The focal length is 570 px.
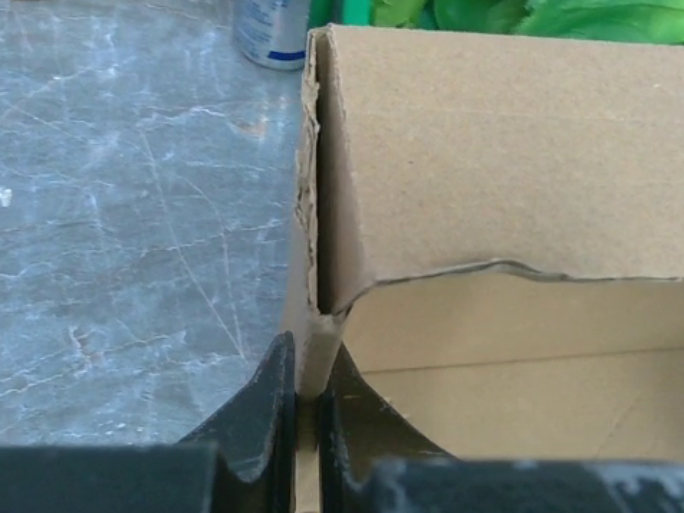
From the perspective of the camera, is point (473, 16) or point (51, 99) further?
point (473, 16)

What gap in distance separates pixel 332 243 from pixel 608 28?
25.4 centimetres

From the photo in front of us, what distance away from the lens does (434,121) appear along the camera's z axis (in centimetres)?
9.4

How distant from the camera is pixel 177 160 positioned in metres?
0.284

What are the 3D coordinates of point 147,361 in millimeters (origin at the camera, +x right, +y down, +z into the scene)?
(-87, 47, 247)

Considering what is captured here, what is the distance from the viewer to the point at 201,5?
1.051 feet

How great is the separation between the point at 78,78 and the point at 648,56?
0.890 ft

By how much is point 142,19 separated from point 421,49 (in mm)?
257

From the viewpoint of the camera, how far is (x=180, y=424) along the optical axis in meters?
0.240

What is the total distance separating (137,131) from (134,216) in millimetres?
47

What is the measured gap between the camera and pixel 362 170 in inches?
3.36

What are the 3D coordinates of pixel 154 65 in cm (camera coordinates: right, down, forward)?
(-10.1, -10.2, 30.1)

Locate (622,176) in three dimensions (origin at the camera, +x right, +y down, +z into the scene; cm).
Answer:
(4.4, -1.3, 9.1)

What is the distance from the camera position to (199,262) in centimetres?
26.7

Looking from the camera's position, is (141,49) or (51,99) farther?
(141,49)

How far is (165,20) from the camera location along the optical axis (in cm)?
31.2

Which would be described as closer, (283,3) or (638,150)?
(638,150)

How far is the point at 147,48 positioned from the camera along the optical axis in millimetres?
304

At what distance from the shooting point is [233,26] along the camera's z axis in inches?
12.06

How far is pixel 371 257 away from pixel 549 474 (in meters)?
0.045

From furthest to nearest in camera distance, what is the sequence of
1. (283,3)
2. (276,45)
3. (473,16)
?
1. (473,16)
2. (276,45)
3. (283,3)

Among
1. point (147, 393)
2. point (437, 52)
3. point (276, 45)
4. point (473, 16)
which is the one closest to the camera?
point (437, 52)

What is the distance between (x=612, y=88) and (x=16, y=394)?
0.802 feet
